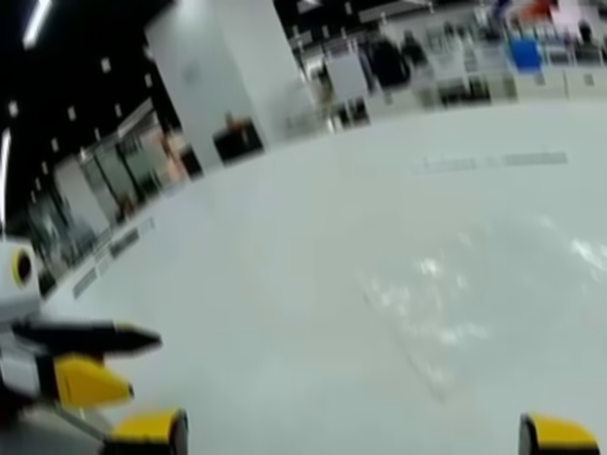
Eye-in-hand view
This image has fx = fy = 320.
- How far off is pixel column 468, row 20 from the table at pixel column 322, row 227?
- 6.08 m
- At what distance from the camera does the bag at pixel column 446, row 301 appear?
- 0.25 m
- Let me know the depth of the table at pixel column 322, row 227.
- 0.49 m
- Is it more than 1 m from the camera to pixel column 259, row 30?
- Yes
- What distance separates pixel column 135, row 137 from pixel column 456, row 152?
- 5.87 m
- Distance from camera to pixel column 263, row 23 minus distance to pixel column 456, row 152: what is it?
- 2.03 m
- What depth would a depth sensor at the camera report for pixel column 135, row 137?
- 5.09 m
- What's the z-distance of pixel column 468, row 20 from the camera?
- 4.28 m
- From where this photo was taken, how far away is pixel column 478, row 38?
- 4.17 m
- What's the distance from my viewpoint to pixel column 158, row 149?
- 5.41 m
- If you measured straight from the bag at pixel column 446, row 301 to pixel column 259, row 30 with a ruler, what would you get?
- 3.06 m
